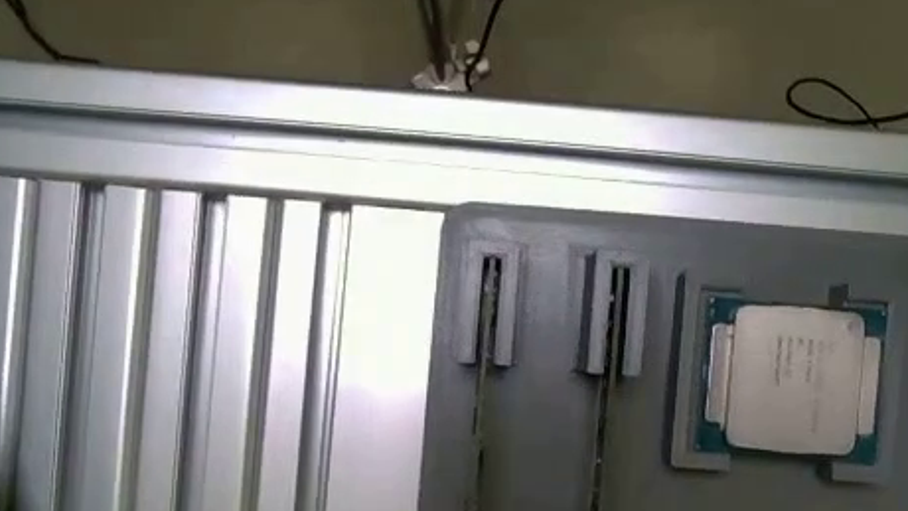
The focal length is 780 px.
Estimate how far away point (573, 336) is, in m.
0.236
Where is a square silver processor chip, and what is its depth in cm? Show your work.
Pixel: (786, 383)
Edge pixels: (711, 374), (872, 385)
Span in the image = sqrt((872 - 711)^2 + (385 - 374)^2) = 161 px
Physical span: about 4.7 cm
Distance from the camera = focal length * physical span / span in the image = 780 * 4.7 / 161 = 22.8 cm
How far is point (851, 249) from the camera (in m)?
0.234
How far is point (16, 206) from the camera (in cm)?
24.8
